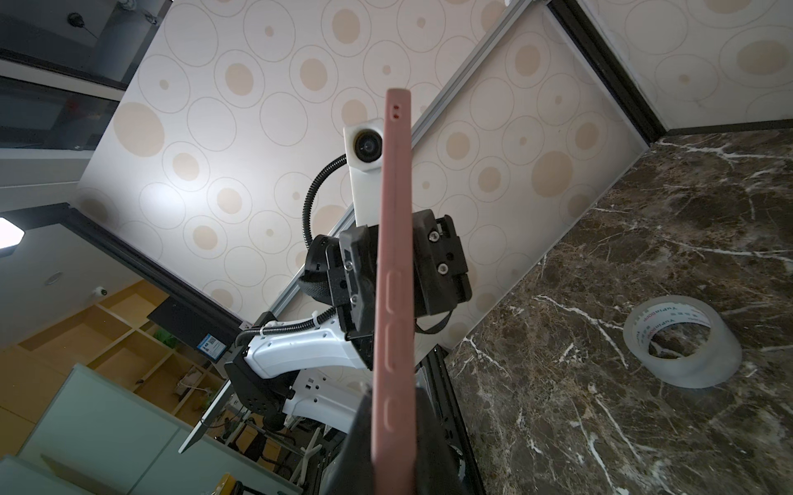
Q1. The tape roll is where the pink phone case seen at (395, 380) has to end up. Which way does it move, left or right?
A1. right

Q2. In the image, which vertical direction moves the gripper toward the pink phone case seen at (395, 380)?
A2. up

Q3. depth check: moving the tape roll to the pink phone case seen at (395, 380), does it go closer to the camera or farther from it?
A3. closer

